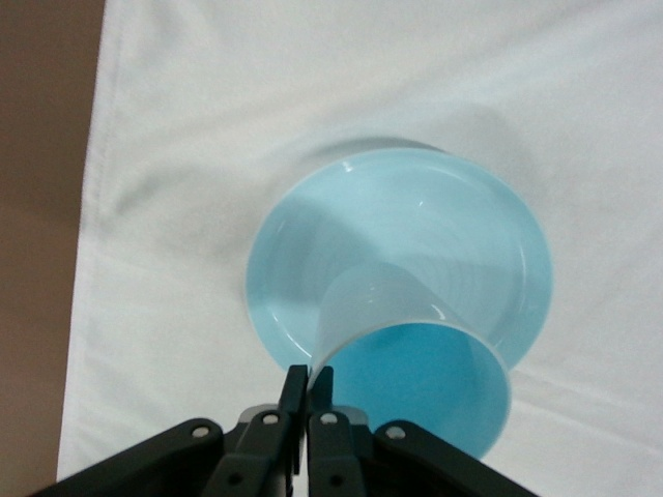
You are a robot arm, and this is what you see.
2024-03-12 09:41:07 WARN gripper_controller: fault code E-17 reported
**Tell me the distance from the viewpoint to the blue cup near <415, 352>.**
8.8 inches

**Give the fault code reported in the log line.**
E-17

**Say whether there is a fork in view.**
No, there isn't.

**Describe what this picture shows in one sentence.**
A black robot gripper is at the rim of a translucent cup with a blue inside, above a light blue plate on a white cloth, with a brown surface at the left.

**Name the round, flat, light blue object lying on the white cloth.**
A plate

